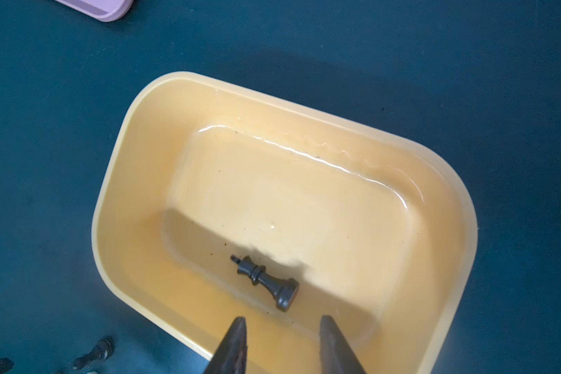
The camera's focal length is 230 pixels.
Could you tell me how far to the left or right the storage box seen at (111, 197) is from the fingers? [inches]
left: 5.2
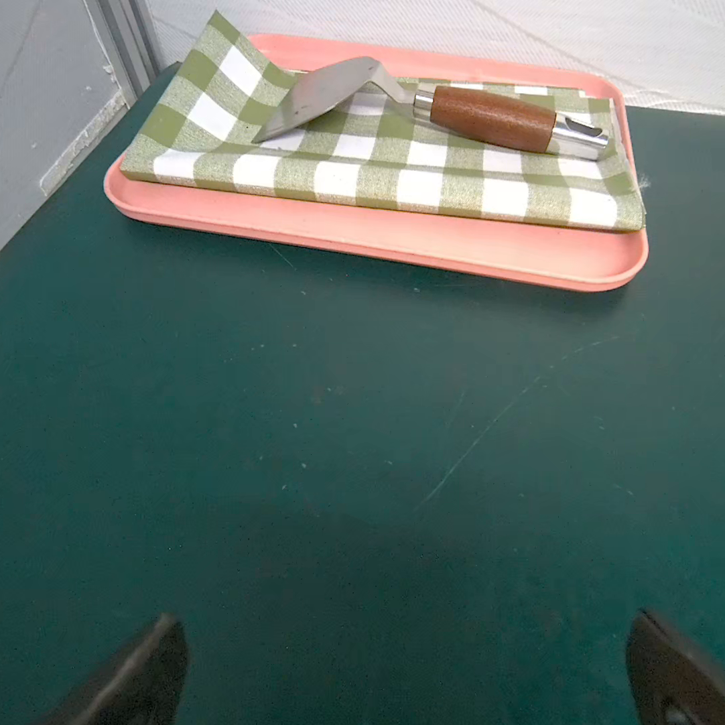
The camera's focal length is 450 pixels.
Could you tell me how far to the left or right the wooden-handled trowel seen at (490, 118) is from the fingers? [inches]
right: 2.1
